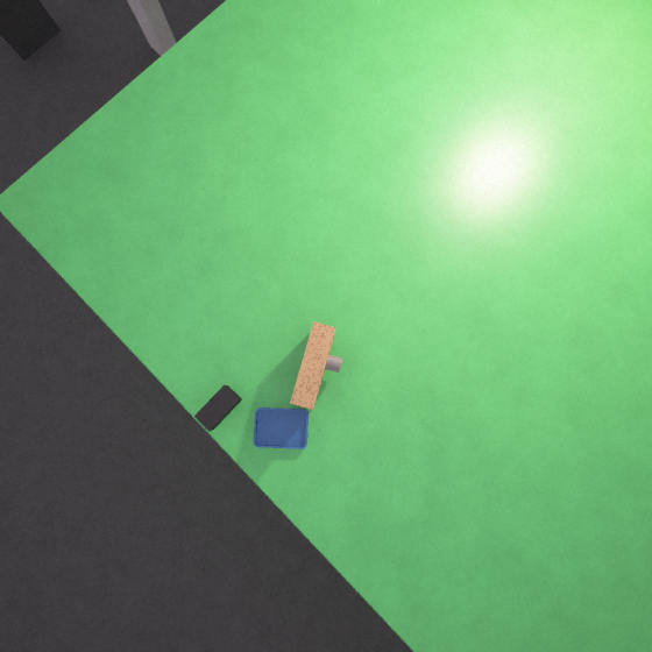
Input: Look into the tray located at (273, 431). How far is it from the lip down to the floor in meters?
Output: 0.008
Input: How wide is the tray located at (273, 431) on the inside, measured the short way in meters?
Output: 0.055
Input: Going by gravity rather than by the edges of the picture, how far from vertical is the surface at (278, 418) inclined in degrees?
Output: 90
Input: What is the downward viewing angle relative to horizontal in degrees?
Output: 82
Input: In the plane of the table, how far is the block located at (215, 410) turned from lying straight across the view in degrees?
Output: 47
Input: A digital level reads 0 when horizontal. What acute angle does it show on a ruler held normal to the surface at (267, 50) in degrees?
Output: 90
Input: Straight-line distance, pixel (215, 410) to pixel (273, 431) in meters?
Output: 0.095
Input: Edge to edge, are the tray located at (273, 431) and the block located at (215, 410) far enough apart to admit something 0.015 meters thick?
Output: yes
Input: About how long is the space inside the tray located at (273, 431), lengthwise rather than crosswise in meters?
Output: 0.078
